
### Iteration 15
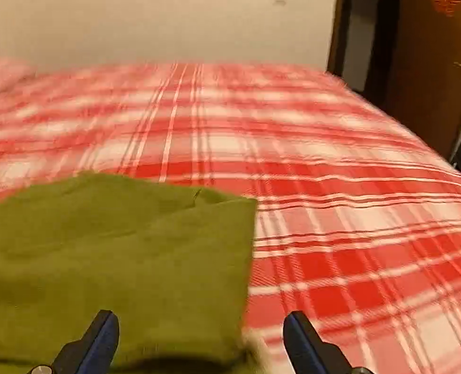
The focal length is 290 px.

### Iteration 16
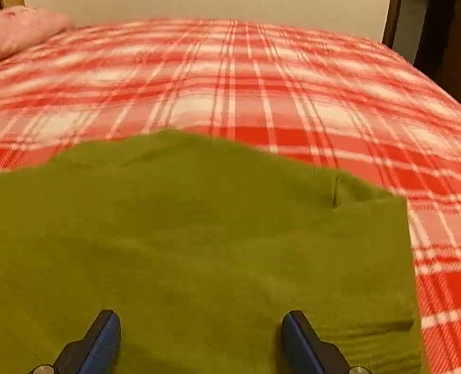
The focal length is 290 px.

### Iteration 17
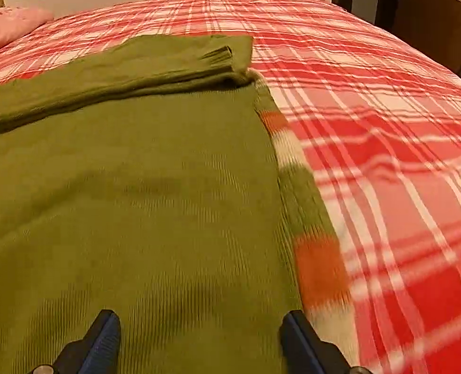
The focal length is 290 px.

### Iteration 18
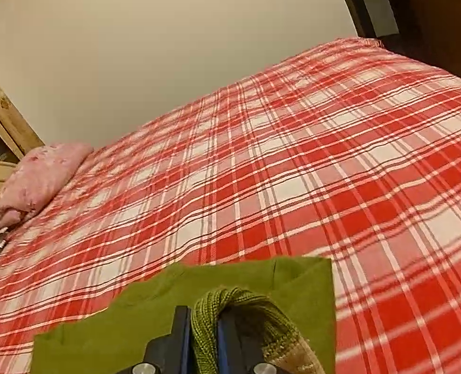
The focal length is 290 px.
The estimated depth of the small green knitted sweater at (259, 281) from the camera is 28.5 cm.
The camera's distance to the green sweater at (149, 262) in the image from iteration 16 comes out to 14.6 cm.
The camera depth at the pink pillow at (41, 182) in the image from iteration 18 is 104.8 cm.
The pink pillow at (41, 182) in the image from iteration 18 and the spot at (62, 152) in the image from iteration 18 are 27.5 cm apart.
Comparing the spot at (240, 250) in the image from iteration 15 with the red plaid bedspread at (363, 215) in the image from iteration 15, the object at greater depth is the red plaid bedspread at (363, 215) in the image from iteration 15.
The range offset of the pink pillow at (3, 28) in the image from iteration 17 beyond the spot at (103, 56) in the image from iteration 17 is 44.6 cm.
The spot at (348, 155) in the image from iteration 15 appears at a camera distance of 45.5 cm.
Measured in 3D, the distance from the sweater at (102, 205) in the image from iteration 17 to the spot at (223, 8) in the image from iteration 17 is 76.7 cm.
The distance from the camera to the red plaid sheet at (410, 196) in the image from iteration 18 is 31.2 cm.
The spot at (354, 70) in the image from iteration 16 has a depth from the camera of 55.2 cm.
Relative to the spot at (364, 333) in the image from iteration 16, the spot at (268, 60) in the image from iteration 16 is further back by 38.3 cm.
